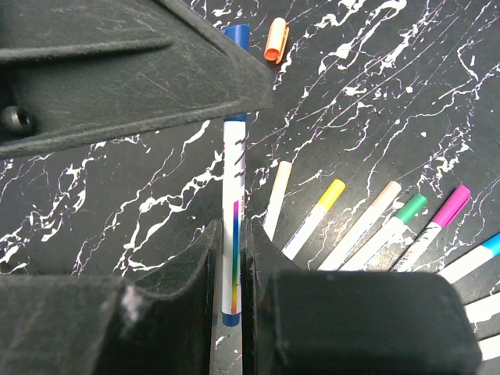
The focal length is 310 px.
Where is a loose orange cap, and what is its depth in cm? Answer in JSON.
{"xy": [275, 40], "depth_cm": 32.2}
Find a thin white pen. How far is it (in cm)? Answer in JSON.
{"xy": [235, 167], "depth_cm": 13.9}
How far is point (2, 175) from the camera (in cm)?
39.0
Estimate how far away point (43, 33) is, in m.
0.078
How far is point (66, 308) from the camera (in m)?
0.032
